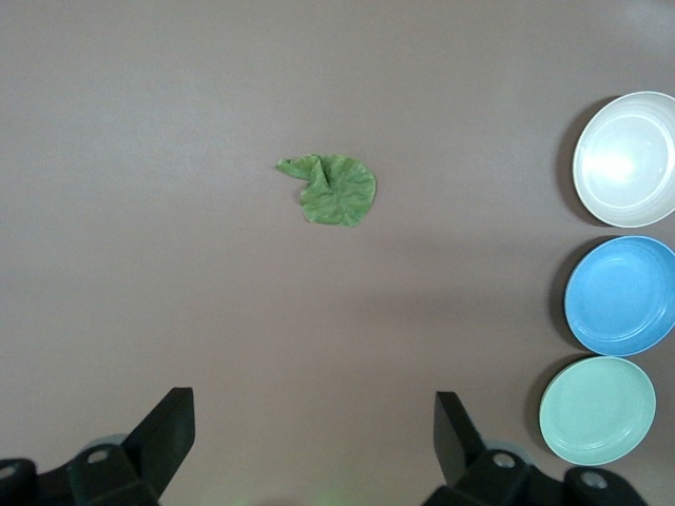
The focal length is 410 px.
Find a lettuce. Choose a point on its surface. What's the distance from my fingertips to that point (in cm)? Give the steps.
Where the fingertips would meet: at (315, 412), depth ≈ 16.4 cm
Lettuce: at (332, 190), depth ≈ 60.8 cm
Forward = object depth - fingertip depth = 60.8 - 16.4 = 44.4 cm
Right of the fingertips ≈ -0.2 cm
Down from the fingertips ≈ -16.2 cm
Total distance = √(forward² + right² + down²) = √(44.4² + (-0.2)² + (-16.2)²) = 47.3 cm
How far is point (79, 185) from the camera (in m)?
0.59
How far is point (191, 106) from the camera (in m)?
0.58
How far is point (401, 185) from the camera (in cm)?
61.6
